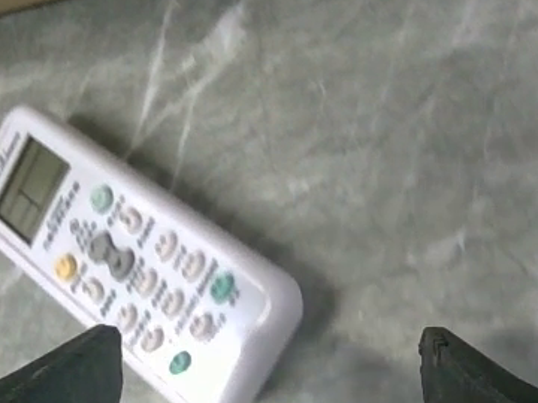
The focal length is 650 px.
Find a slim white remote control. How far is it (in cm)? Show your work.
Pixel: (133, 261)
Edge pixels: (84, 325), (171, 196)
Size in pixels = sqrt((171 - 84)^2 + (325 - 196)^2) = 156 px
Physical size: about 4.9 cm
Depth = focal length * physical size / size in pixels = 650 * 4.9 / 156 = 20.4 cm
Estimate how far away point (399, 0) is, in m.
0.19
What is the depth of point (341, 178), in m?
0.19
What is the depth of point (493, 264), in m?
0.17
